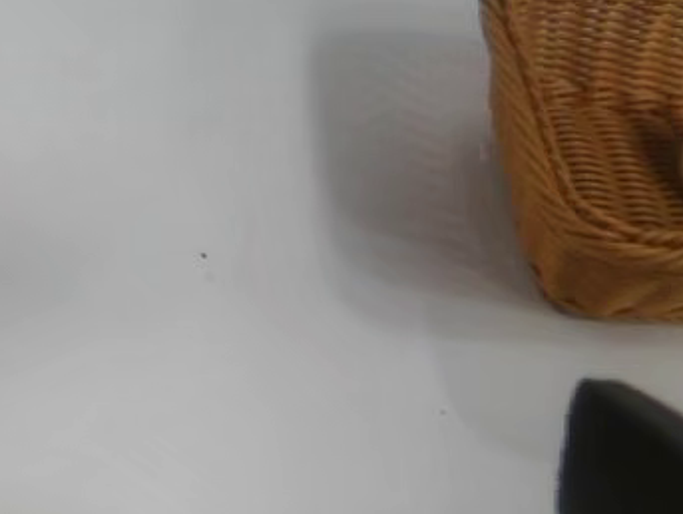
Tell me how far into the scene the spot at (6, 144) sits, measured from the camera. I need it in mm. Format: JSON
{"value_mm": 484}
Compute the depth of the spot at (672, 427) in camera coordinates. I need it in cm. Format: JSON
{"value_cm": 10.9}
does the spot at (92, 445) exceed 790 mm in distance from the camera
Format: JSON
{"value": false}
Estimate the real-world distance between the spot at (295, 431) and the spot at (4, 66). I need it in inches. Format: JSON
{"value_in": 9.9}
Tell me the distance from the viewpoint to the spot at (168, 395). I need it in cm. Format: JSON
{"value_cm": 41.5}
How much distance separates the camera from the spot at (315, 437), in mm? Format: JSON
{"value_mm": 416}
